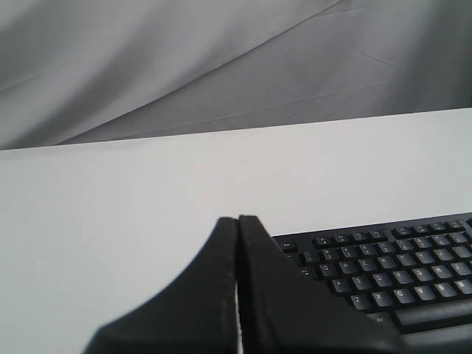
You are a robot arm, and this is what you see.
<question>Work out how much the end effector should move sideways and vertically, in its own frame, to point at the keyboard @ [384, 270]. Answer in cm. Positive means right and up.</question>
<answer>(13.5, -13.8)</answer>
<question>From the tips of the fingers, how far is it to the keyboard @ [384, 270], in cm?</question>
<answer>26.1</answer>
